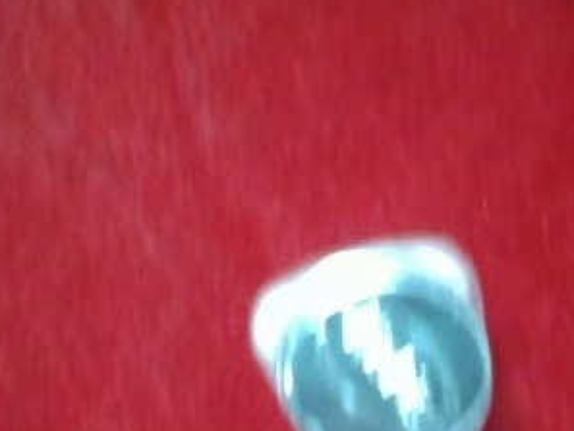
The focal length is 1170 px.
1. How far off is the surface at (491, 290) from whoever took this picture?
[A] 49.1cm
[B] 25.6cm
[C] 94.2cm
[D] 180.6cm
[B] 25.6cm
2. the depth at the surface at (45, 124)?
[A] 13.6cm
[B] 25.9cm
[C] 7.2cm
[B] 25.9cm
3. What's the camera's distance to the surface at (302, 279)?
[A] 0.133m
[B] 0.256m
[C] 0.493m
[B] 0.256m
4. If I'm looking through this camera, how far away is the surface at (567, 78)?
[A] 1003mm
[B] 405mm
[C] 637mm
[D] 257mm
[D] 257mm
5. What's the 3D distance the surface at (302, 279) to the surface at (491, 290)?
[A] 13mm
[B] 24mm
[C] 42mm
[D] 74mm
[C] 42mm
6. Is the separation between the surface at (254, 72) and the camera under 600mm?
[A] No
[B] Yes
[B] Yes
